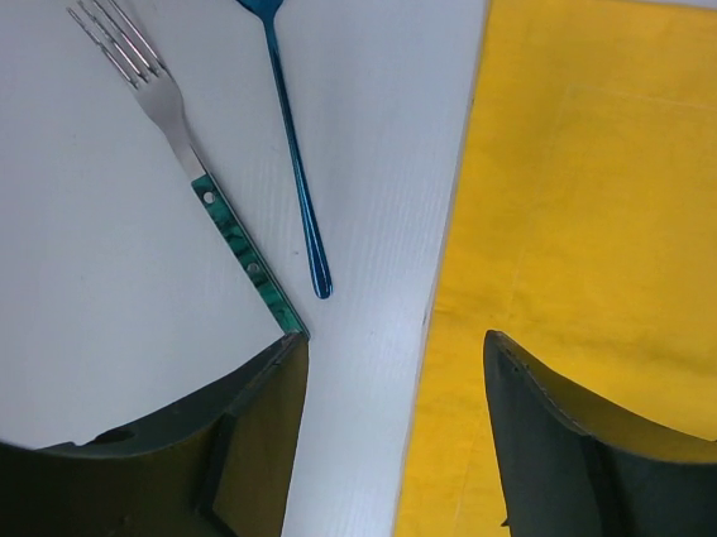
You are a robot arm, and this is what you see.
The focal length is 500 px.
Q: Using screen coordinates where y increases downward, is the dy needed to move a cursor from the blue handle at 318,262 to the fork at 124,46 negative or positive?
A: negative
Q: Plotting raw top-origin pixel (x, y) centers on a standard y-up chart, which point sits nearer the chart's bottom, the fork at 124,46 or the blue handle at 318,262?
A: the fork
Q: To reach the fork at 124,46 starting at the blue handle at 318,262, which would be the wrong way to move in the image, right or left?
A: right
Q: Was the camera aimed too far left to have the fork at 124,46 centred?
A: no
